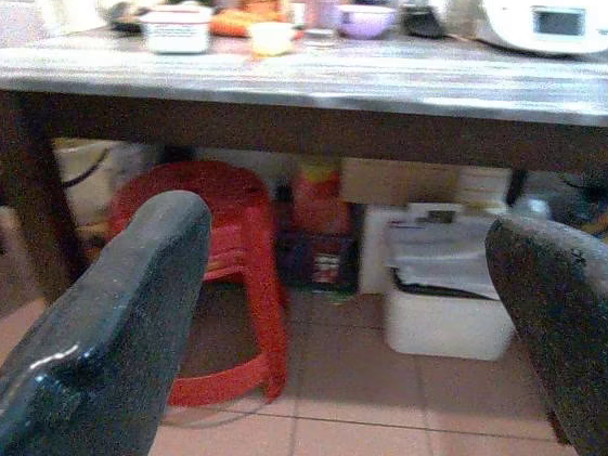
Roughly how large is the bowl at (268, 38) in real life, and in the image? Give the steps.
True size ~ 7.5 cm
Opposite edges: (250, 38), (293, 38)
Size in pixels = 293 - 250 = 43 px
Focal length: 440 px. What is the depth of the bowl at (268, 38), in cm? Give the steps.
Depth = focal length * true size / size in pixels = 440 * 7.5 / 43 = 76.7 cm
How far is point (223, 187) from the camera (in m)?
0.86
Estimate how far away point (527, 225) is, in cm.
9.3
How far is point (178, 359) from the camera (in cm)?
8.4
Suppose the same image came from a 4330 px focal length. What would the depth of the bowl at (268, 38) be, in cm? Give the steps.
Depth = focal length * true size / size in pixels = 4330 * 7.5 / 43 = 755.2 cm
